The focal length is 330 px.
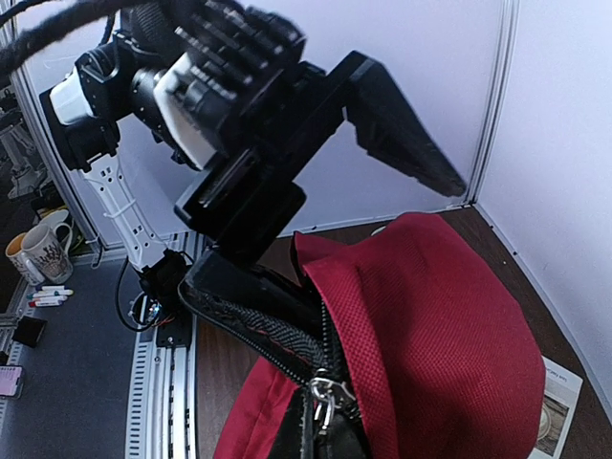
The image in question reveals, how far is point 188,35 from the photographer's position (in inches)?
2.55

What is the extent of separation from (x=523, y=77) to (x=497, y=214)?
0.350 m

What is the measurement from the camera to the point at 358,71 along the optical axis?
0.461 ft

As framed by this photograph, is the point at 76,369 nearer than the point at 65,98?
No

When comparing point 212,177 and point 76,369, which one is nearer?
point 212,177

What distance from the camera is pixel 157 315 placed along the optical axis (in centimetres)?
58.5

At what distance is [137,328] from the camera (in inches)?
21.93

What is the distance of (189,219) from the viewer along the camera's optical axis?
0.140 metres

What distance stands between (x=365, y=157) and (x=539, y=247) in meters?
0.448

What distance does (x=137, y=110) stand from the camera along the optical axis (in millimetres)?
191

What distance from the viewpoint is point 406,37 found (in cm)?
54.2

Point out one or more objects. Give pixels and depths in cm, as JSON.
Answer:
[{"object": "zip slider", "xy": [320, 397], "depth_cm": 7.4}]

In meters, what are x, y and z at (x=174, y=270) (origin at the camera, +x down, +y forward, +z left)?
(0.073, 0.521, 0.234)

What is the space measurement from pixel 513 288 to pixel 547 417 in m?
0.301

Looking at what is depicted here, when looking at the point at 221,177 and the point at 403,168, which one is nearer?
the point at 221,177

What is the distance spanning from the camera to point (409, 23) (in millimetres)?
522

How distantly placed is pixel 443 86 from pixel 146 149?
0.651 metres

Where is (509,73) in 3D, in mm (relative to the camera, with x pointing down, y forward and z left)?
(-350, 584, -450)
